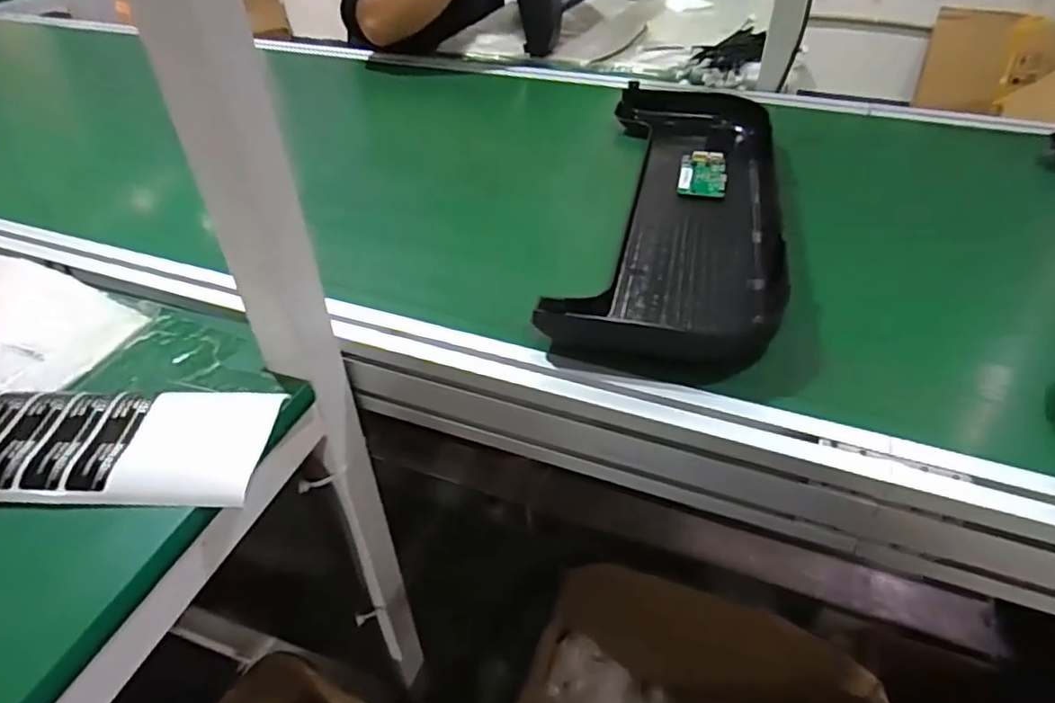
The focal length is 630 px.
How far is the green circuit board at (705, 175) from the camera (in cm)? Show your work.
Edge pixels: (678, 175), (727, 175)
Physical size ≈ 5.5 cm
Apparent size = 727 - 678 = 49 px
Depth = focal length * physical size / apparent size = 630 * 5.5 / 49 = 70.7 cm
